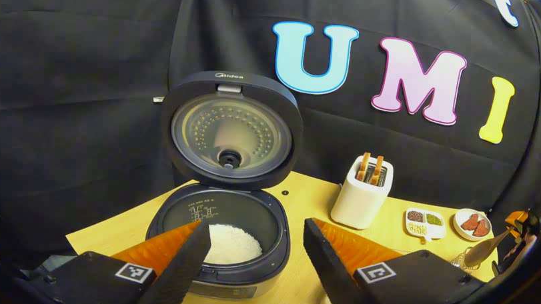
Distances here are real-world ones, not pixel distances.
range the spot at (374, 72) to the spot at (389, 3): 33 cm
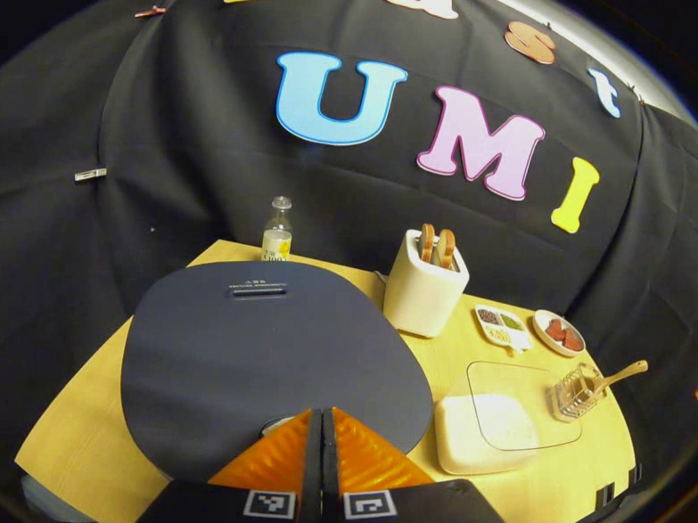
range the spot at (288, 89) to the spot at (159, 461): 81 cm
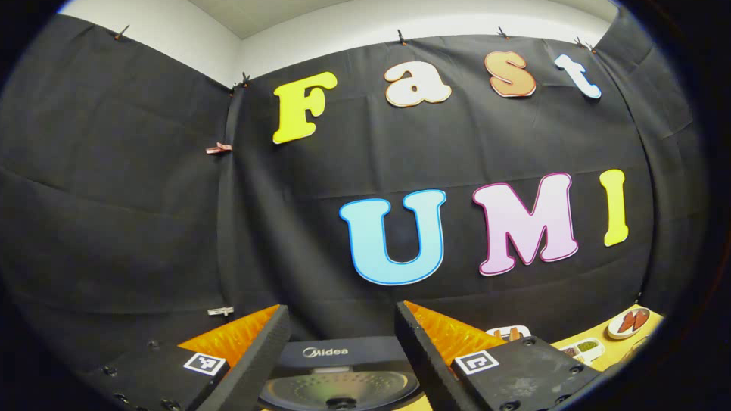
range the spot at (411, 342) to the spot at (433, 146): 71 cm
